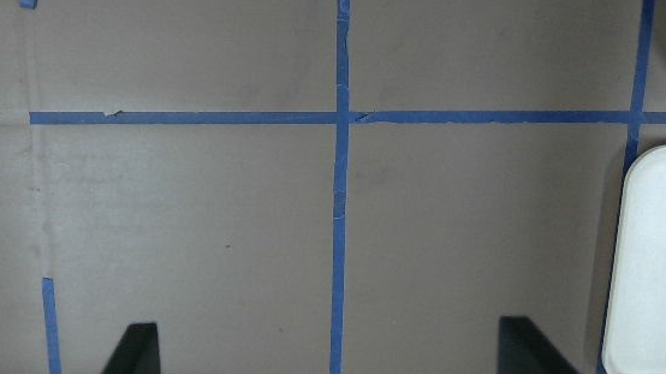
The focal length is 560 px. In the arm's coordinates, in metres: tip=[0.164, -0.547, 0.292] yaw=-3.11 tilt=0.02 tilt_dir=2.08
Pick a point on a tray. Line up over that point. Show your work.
Tray: at (640, 275)
Spot straight below the gripper: (295, 155)
Gap right in the image ≈ 0.294 m
Gap up in the image ≈ -0.114 m
Image right, in the arm's axes = (cos(yaw), sin(yaw)) = (cos(-3.11), sin(-3.11)) = (-1.000, -0.032)
Image up, in the arm's axes = (-sin(yaw), cos(yaw)) = (0.032, -1.000)
Move = gap right * image right + gap up * image up = 0.294 * (-1.000, -0.032) + (-0.114) * (0.032, -1.000) = (-0.298, 0.105) m
Goal = tip + move = (0.164, -0.547) + (-0.298, 0.105) = (-0.134, -0.442) m
Distance to move = sqrt((-0.298)^2 + 0.105^2) = 0.316 m
Lined up before the move (within 0.02 m)? 0.316 >= 0.02, so no
